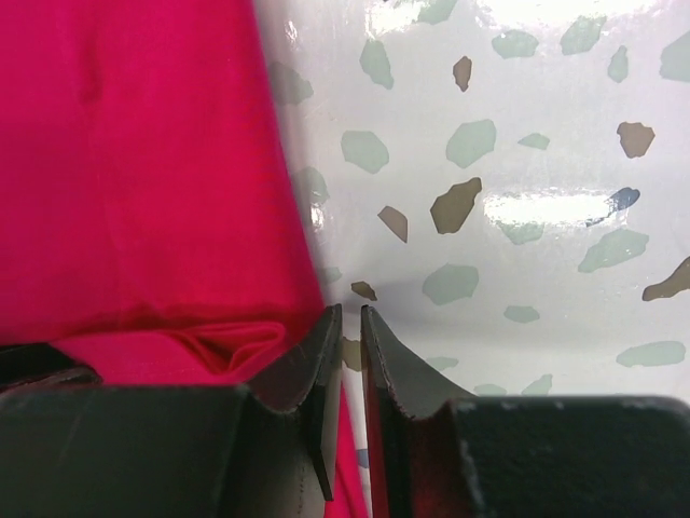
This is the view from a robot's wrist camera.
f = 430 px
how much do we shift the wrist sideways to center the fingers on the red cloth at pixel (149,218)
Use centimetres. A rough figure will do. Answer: left by 7 cm
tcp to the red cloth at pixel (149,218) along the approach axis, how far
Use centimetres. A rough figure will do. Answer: roughly 2 cm
